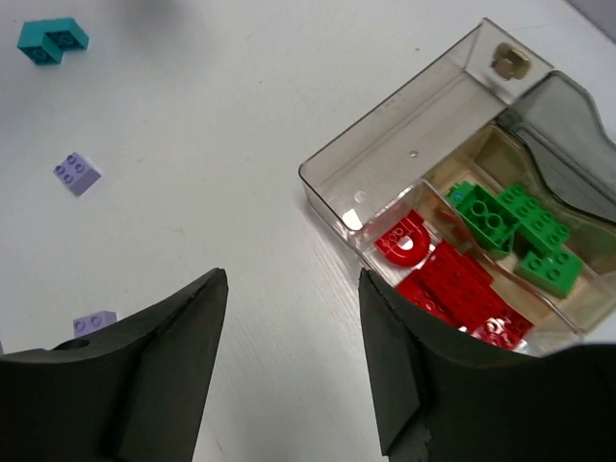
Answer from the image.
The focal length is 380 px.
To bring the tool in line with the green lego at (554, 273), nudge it right.
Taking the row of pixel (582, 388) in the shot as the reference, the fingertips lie above it.
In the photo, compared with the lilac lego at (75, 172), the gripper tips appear lower.
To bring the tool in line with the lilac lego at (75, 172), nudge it left.
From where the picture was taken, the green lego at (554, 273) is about 31.2 centimetres away.
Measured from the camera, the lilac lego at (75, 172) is 39.7 centimetres away.
